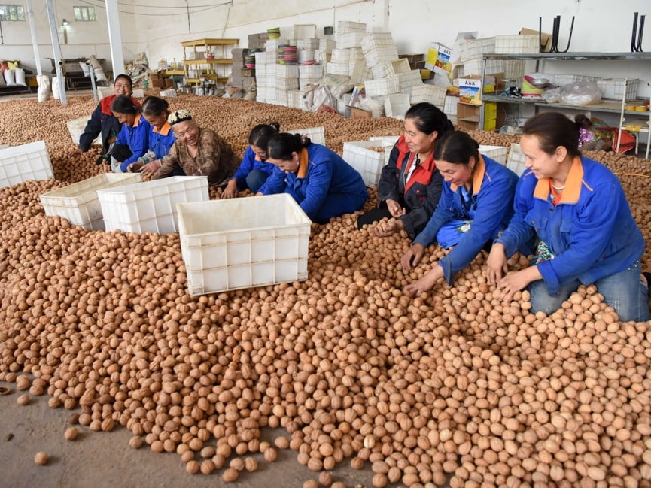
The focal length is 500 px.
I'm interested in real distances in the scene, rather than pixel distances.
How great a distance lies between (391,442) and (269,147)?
63.2 inches

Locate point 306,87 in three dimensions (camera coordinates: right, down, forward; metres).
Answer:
(-0.32, -2.64, 8.35)

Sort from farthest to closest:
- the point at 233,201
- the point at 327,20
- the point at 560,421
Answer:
the point at 327,20 → the point at 233,201 → the point at 560,421

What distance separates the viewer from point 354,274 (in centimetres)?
222

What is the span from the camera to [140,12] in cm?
1823

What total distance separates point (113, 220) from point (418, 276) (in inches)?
64.2

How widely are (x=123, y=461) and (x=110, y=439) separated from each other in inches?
4.5

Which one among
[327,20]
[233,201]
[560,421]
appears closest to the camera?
[560,421]

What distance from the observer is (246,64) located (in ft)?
34.2

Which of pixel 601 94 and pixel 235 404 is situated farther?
pixel 601 94

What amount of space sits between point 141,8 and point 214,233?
19.5m

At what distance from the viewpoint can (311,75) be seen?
846cm

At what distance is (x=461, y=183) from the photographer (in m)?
2.18

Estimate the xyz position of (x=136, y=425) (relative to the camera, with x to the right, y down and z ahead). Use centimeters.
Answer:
(-61, 59, 159)

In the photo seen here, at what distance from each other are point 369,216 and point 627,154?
12.0 feet

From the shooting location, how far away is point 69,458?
152cm

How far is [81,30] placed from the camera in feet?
56.8

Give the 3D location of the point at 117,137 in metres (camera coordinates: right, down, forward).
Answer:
(-1.85, -0.95, 4.36)

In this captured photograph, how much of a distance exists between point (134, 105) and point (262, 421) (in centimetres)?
314

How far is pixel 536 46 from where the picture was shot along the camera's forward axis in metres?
5.66

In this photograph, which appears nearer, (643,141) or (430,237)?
(430,237)

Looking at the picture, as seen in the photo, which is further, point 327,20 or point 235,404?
point 327,20

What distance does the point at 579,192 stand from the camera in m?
1.76
